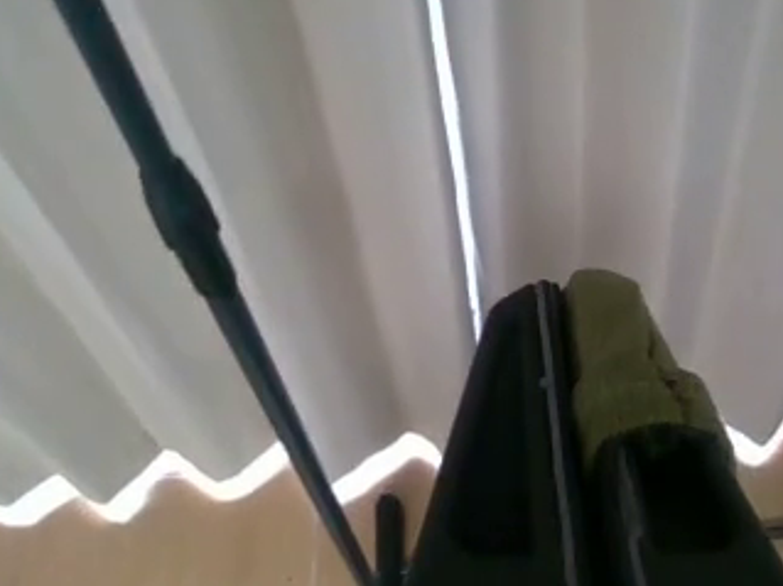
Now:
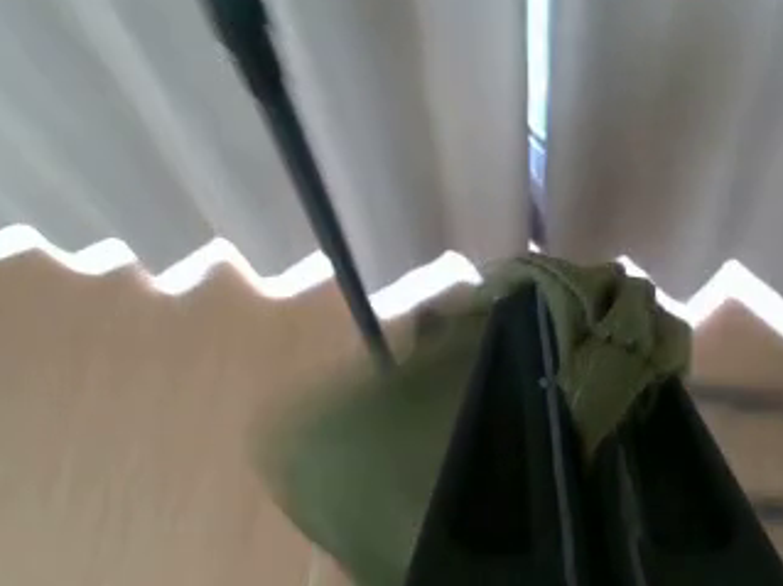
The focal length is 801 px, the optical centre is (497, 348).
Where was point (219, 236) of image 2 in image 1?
[166, 449]
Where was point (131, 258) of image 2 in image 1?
[72, 494]
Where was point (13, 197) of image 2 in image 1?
out of view
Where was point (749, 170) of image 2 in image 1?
[684, 313]
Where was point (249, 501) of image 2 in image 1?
out of view
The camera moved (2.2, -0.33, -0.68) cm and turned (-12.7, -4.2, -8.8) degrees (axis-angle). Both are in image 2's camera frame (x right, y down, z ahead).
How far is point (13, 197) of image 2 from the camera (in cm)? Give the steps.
Match in image 1: out of view, so can't triangulate
Depth ≈ 112.2 cm
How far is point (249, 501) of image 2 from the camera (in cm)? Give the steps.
Match in image 1: out of view, so can't triangulate
Depth ≈ 112.9 cm
